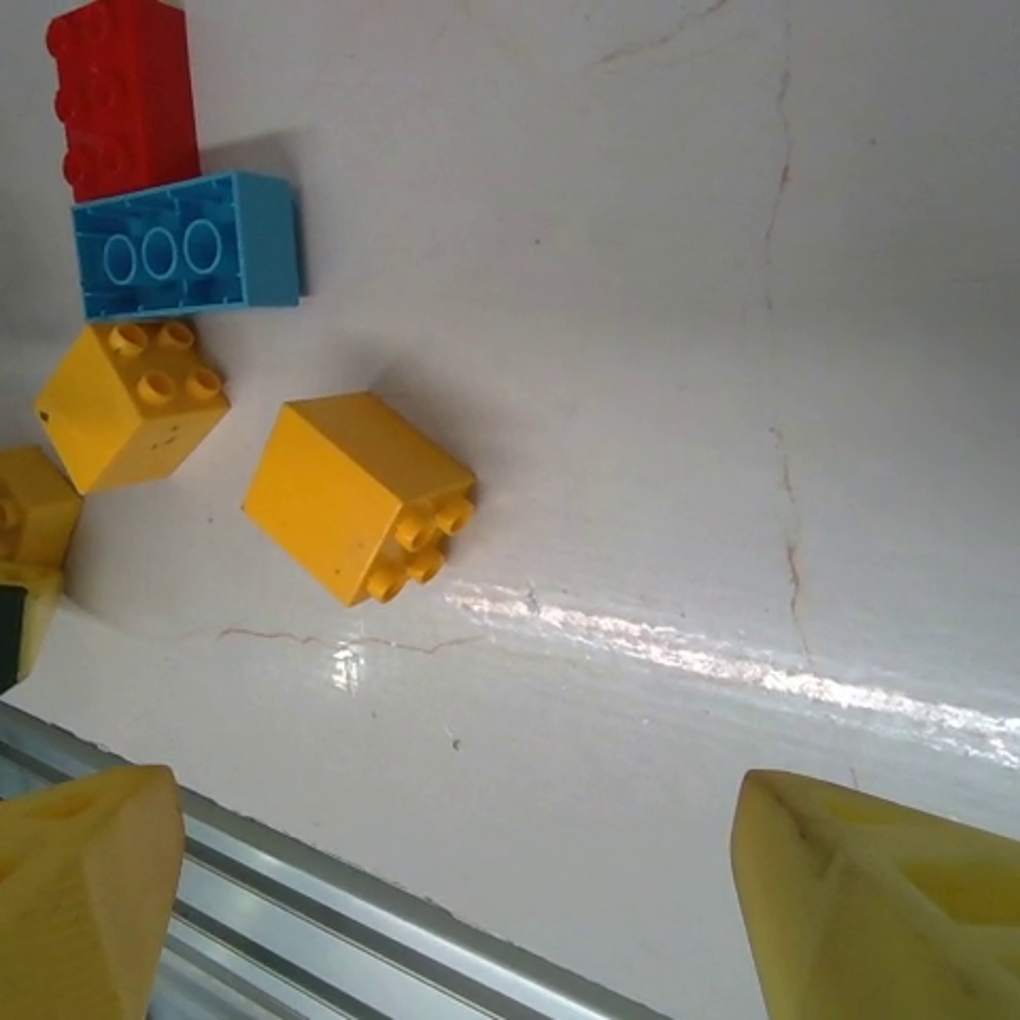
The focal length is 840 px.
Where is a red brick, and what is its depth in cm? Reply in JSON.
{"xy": [120, 98], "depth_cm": 21.3}
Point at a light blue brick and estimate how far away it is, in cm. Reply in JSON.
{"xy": [185, 239], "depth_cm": 20.6}
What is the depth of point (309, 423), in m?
0.186
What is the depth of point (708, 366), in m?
0.168
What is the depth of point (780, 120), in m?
0.152
